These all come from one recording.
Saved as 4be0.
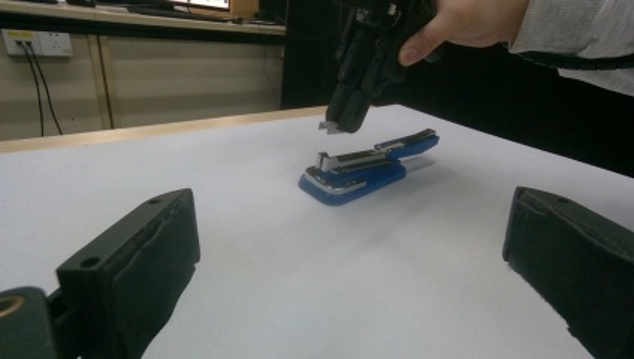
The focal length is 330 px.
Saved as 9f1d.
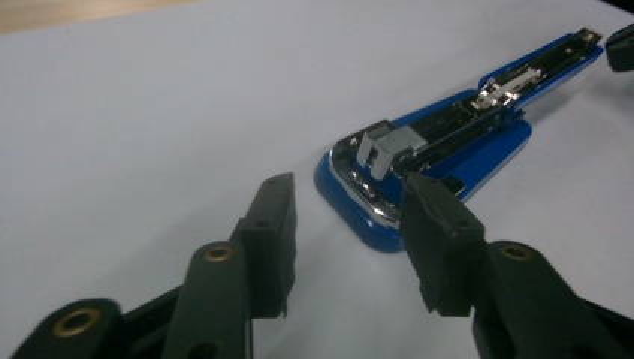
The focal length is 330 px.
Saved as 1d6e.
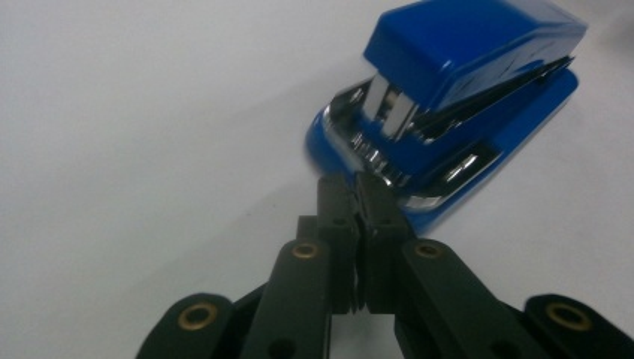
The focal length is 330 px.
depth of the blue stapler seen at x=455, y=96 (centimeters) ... 8.3
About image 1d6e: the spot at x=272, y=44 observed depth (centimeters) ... 15.5
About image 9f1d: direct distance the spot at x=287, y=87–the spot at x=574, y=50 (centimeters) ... 18.4
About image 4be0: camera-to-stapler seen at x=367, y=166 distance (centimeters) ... 35.3
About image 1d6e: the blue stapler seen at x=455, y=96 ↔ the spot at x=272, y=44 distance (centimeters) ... 10.2
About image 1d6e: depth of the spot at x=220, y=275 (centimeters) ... 9.8
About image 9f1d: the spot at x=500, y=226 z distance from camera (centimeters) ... 15.6
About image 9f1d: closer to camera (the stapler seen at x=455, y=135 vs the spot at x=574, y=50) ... stapler seen at x=455, y=135
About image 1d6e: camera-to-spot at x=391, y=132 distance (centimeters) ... 9.8
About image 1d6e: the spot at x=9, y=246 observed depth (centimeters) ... 9.5
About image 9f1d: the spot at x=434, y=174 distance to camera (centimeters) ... 15.0
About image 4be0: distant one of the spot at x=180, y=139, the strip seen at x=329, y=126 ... spot at x=180, y=139
